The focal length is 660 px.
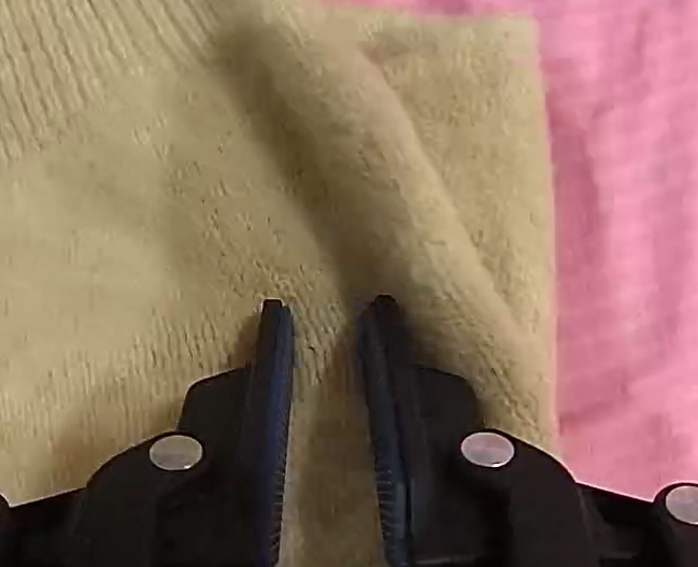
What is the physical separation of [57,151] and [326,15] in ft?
0.22

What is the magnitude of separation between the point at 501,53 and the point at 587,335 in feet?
0.20

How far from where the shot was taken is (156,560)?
6.6 cm

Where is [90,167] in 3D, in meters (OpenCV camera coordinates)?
(-0.057, -0.024, 0.137)

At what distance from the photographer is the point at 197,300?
0.13 metres

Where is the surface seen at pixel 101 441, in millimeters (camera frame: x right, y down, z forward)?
(-49, 33, 125)

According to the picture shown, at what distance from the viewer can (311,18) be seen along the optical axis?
0.12m

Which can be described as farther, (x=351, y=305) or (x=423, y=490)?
(x=351, y=305)

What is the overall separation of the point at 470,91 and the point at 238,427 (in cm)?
8.1

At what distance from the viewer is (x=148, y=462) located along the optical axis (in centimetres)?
7.9

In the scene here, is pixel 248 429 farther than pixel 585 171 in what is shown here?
No

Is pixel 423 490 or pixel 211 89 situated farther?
pixel 211 89

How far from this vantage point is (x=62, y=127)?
138mm

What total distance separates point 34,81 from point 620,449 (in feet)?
0.51

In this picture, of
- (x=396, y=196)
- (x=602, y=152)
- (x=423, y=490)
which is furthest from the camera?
(x=602, y=152)

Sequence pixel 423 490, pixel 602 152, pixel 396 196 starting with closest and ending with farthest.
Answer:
pixel 423 490 < pixel 396 196 < pixel 602 152

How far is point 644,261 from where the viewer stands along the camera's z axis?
0.440 feet

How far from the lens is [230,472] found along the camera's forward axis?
0.268 feet

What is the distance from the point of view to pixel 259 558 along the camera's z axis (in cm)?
7.2

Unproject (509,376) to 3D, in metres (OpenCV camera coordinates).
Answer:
(0.026, 0.016, 0.107)

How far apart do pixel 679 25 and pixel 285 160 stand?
10.2 cm

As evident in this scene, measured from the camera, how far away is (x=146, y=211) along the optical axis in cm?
13.4

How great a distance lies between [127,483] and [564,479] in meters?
0.05
